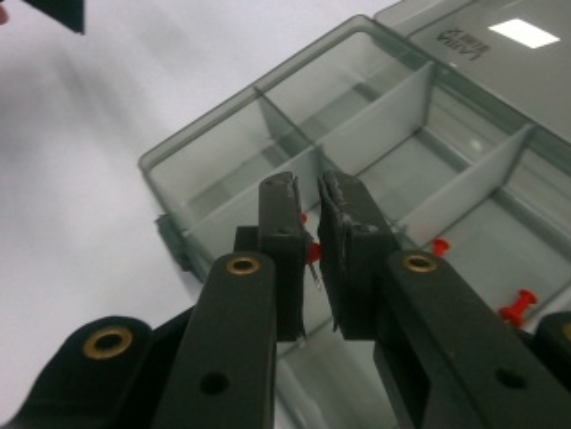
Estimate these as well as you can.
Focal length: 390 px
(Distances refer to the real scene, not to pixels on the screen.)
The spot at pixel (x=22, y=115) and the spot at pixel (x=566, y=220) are 34 centimetres apart.
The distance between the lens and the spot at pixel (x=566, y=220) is 16 centimetres.
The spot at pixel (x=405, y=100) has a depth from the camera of 17 centimetres.
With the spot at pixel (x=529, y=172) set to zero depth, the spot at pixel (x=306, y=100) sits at 3 centimetres.
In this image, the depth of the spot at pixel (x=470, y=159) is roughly 19 centimetres.
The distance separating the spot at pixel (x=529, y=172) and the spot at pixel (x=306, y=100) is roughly 11 centimetres.
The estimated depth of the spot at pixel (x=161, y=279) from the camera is 19 centimetres.
